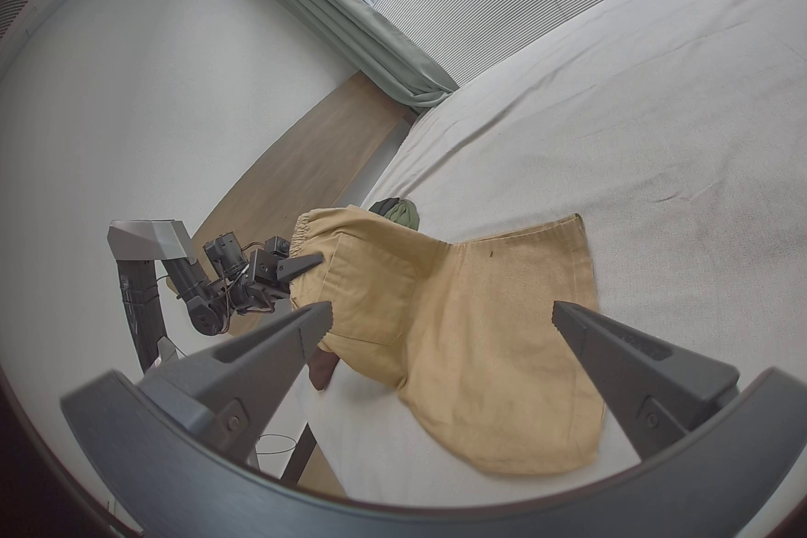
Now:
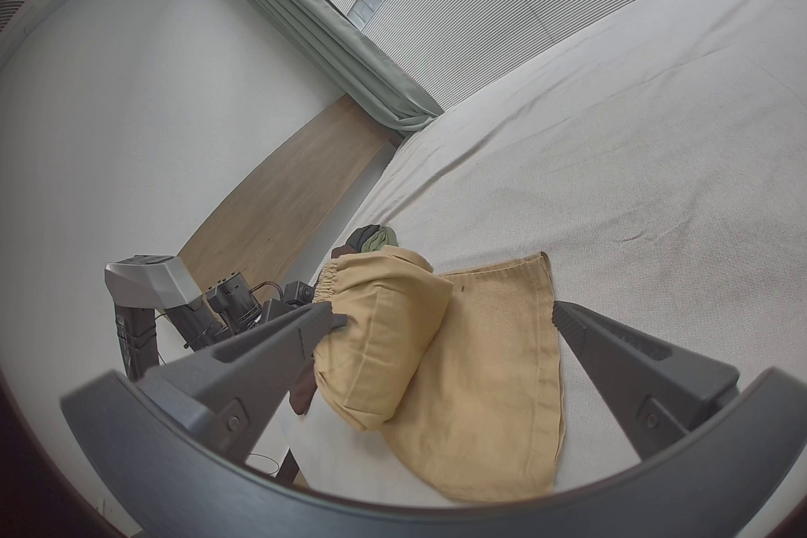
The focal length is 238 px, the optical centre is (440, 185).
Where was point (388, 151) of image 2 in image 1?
[403, 128]
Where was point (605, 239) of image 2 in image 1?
[639, 200]
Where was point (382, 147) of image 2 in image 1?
[396, 124]
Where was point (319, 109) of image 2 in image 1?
[332, 86]
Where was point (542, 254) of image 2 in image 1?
[576, 215]
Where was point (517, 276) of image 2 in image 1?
[550, 239]
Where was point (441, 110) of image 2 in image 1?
[456, 86]
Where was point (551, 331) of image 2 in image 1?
[589, 292]
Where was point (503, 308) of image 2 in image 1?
[536, 272]
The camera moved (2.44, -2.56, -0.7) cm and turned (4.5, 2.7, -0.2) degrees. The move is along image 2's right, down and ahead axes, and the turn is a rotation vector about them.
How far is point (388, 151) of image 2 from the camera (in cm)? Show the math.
Same point in image 1: (403, 128)
Lens distortion: small
Corrected for the turn = (403, 128) rotated by (-4.5, -2.7, 0.2) degrees = (392, 147)
Disparity in x = 392 - 388 = 4 px, too small to triangulate
Depth ≈ 145.2 cm
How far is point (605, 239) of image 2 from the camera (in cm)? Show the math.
Same point in image 1: (639, 200)
Lens distortion: too large to triangulate
Depth ≈ 22.6 cm
